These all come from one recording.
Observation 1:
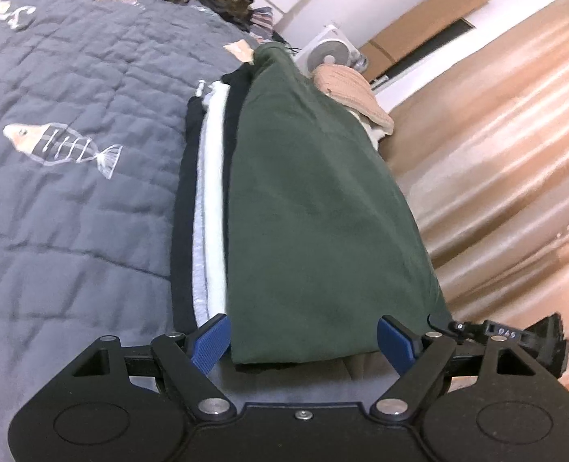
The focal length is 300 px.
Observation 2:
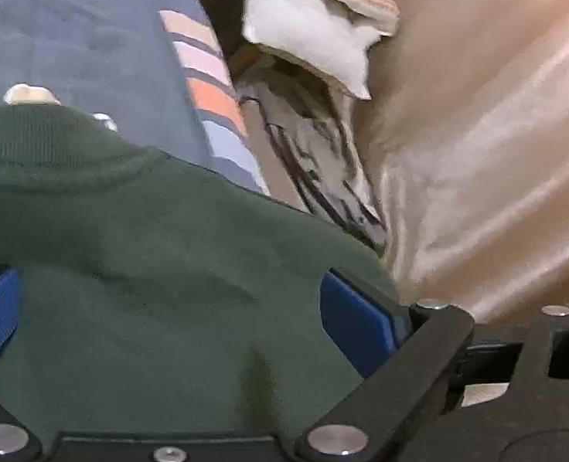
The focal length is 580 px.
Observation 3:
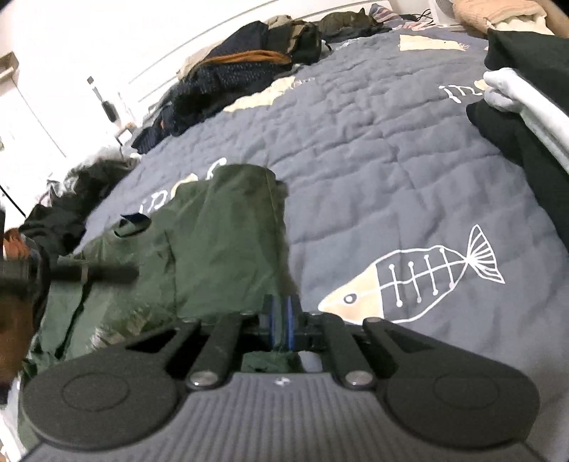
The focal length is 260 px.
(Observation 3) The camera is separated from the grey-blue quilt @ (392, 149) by 10 in.
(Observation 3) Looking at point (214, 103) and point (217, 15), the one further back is point (217, 15).
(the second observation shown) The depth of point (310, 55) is 44 in.
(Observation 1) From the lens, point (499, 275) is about 32 in away.
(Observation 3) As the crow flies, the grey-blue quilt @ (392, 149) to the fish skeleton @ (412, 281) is 6 in.
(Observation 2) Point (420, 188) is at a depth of 45 in.
